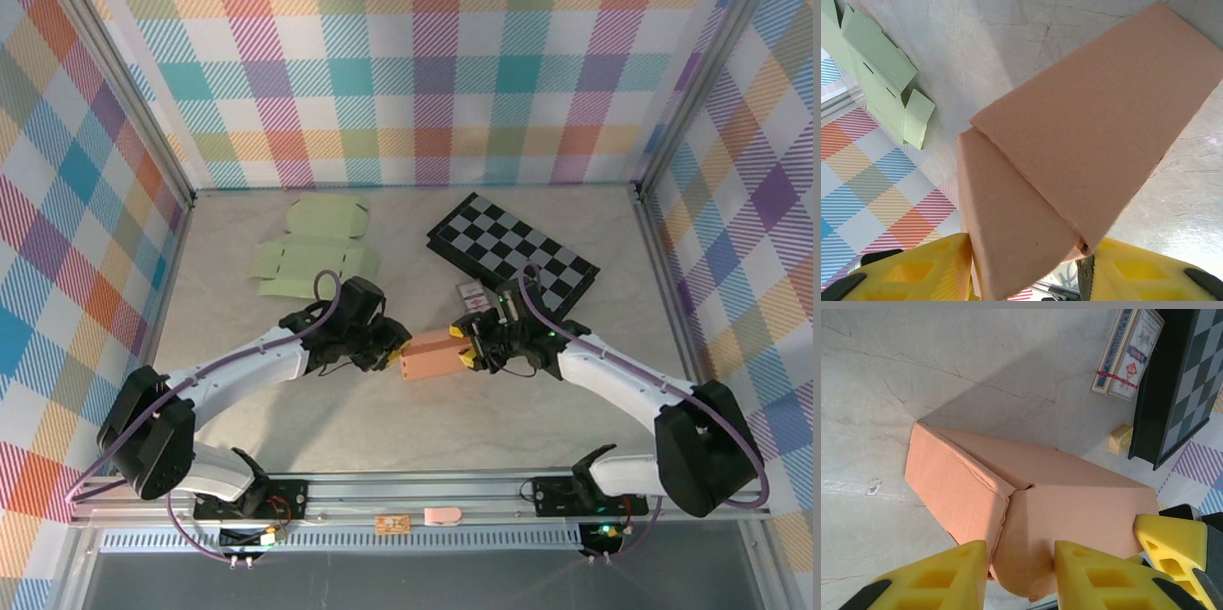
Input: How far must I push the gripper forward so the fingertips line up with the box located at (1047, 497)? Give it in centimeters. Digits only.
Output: 1.4
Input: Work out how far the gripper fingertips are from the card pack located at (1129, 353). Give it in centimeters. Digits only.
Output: 22.7
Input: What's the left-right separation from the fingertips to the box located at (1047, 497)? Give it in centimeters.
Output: 1.1 right
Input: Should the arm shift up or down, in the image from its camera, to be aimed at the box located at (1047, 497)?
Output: up
